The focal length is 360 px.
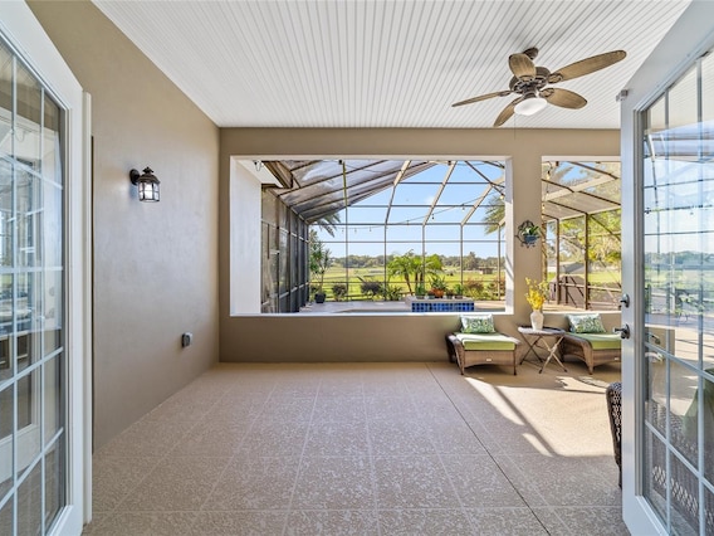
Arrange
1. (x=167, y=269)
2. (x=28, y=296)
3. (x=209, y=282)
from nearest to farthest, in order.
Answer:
(x=28, y=296)
(x=167, y=269)
(x=209, y=282)

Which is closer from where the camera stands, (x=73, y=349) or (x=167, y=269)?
(x=73, y=349)

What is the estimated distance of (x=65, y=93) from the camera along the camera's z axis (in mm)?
1544

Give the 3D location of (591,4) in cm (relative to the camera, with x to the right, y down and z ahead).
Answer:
(165, -185, 252)

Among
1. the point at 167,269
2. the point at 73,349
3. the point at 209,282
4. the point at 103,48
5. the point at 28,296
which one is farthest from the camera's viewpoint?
the point at 209,282

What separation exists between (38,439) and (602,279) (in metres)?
9.45

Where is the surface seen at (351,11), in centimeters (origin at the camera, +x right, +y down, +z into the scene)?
(-4, -181, 257)

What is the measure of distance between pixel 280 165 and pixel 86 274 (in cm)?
412

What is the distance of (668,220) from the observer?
143 cm

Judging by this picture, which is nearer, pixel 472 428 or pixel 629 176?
pixel 629 176

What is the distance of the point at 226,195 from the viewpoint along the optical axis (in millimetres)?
4699

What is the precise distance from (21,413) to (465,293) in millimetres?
10188

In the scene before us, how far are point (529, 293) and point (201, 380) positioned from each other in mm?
4030

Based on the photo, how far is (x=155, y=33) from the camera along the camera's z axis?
283cm

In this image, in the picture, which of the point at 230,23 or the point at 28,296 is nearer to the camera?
the point at 28,296

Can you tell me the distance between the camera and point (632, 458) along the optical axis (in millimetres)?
1637

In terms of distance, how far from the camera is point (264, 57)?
3.11 metres

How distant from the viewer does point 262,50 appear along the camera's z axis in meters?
3.02

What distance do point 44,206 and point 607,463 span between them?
3250 mm

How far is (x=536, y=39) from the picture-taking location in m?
2.92

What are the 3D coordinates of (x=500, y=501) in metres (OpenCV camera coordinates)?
(0.77, 1.24, 1.92)

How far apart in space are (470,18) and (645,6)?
122cm

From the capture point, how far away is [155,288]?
10.6 ft
